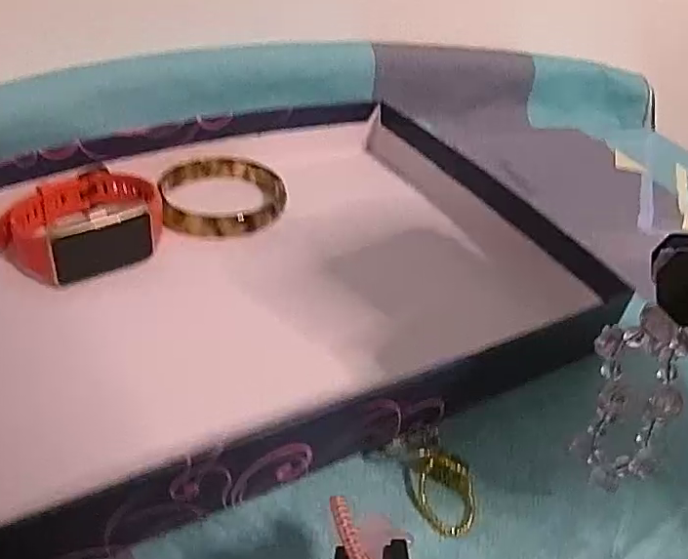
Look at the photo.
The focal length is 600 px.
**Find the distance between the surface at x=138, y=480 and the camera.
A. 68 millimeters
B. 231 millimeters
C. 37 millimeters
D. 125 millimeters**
D.

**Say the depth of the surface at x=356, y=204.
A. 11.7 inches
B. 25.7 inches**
A.

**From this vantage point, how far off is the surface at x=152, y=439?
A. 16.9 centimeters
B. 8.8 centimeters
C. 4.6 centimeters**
A.

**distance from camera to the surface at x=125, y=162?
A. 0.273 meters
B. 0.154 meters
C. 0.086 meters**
A.

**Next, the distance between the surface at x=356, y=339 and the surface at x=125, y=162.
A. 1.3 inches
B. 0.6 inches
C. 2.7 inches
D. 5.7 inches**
D.

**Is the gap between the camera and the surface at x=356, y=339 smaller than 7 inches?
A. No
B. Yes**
A.

